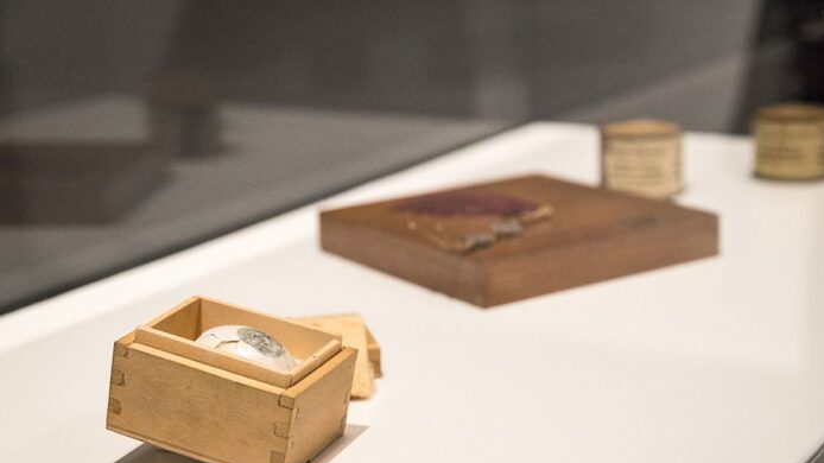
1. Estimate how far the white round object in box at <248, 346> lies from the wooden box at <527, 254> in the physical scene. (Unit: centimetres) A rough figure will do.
27 centimetres.
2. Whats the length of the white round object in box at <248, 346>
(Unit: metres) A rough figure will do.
0.04 metres.
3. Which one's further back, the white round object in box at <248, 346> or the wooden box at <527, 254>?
The wooden box.
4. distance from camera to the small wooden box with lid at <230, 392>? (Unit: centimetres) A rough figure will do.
85 centimetres.
